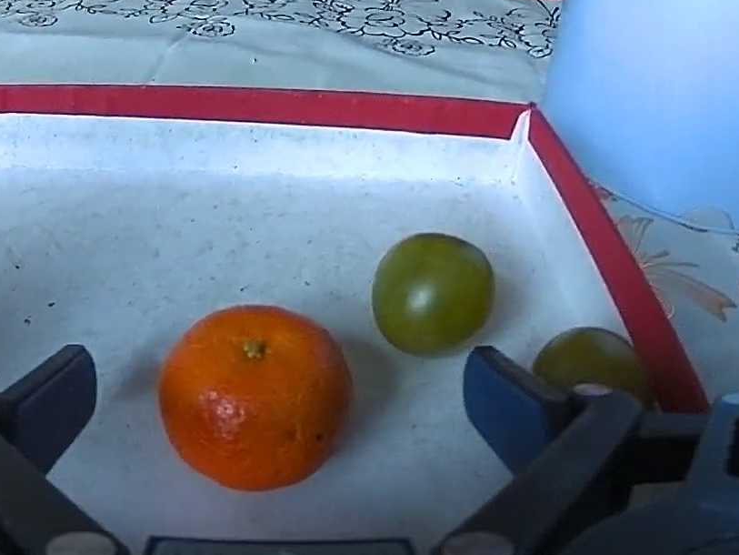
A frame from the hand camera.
The horizontal direction the tray at (x=14, y=224) must move in the image to reach the white electric kettle at (x=711, y=47) is right.
The way the white electric kettle at (x=711, y=47) must go, vertically in the frame, to land at the orange at (x=256, y=384) is down.
The horizontal direction the white electric kettle at (x=711, y=47) must move in the image to reach the orange at (x=256, y=384) is left.
